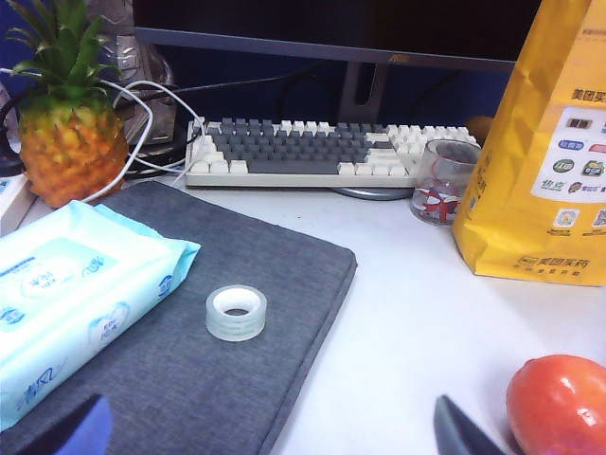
### Where does the bag at (x=531, y=218) sit, left or right, with respect to the gripper?
A. left B. right
B

### I'd like the distance from the camera to the bag at (x=531, y=218).
A. 115.0 centimetres B. 41.6 centimetres C. 25.0 centimetres D. 69.1 centimetres
B

